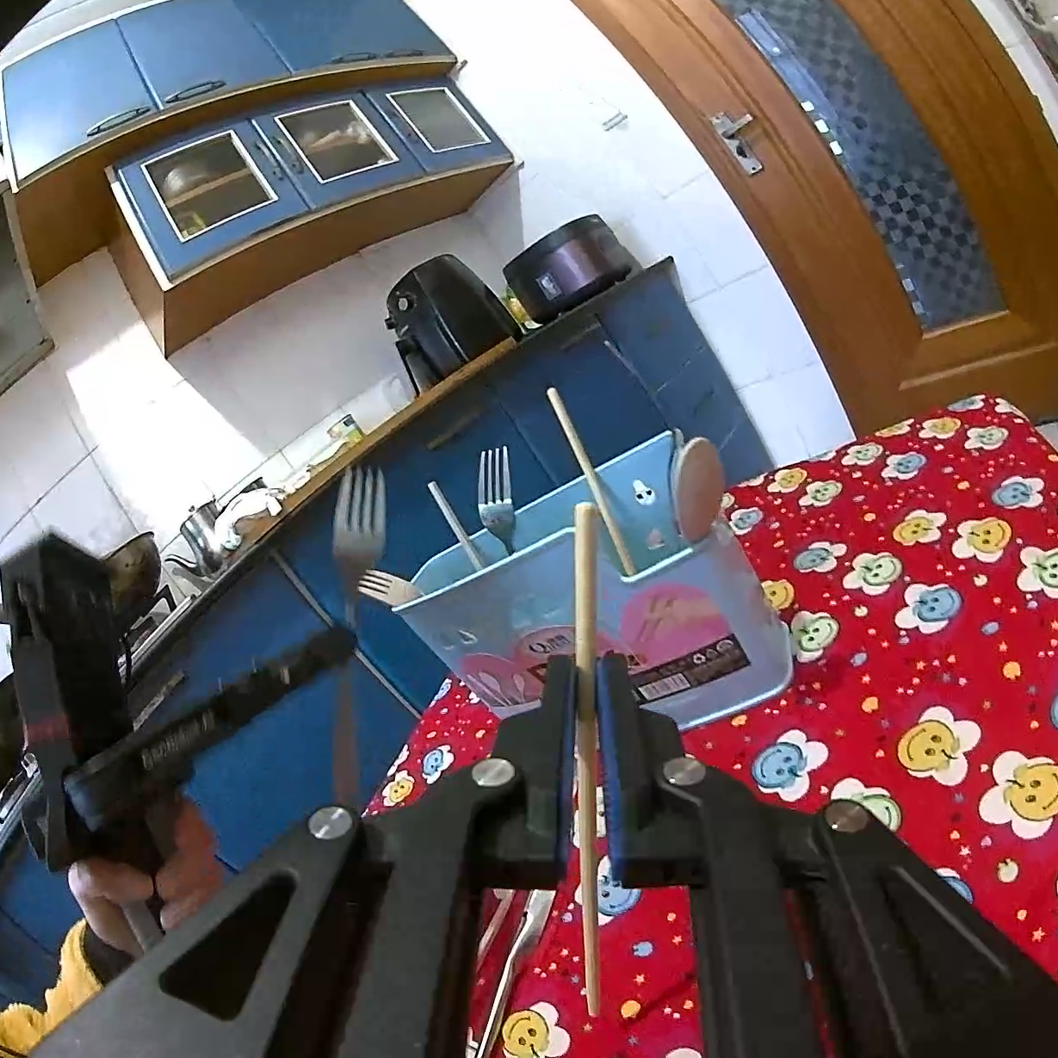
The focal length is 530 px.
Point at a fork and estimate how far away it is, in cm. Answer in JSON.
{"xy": [495, 480], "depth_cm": 32.0}
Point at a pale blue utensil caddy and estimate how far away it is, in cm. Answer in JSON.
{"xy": [696, 628], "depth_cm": 25.4}
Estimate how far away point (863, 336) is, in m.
1.163
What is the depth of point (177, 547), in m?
0.916
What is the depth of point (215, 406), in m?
1.003
